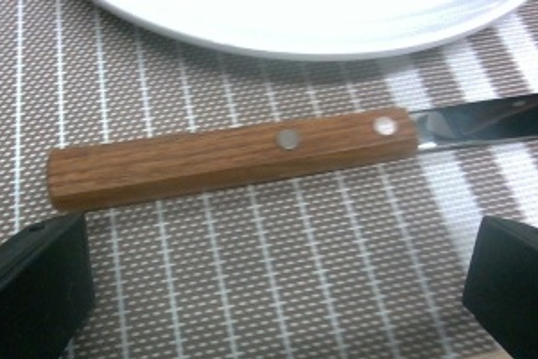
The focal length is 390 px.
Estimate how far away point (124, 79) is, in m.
0.122
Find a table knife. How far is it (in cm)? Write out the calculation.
Pixel: (329, 142)
Edges: (332, 117), (338, 168)
Size in pixels = √((338 − 332)² + (168 − 117)²) = 51 px
Actual size ≈ 1.4 cm
Distance from the camera = focal length × actual size ÷ size in pixels = 390 × 1.4 ÷ 51 = 10.7 cm
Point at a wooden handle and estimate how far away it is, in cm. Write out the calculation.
Pixel: (221, 157)
Edges: (46, 183), (416, 135)
Size in pixels = √((416 − 46)² + (183 − 135)²) = 373 px
Actual size ≈ 9.7 cm
Distance from the camera = focal length × actual size ÷ size in pixels = 390 × 9.7 ÷ 373 = 10.1 cm
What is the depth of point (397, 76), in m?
0.125
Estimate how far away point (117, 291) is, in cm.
9.8
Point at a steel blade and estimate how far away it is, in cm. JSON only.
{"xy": [524, 113], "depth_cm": 11.8}
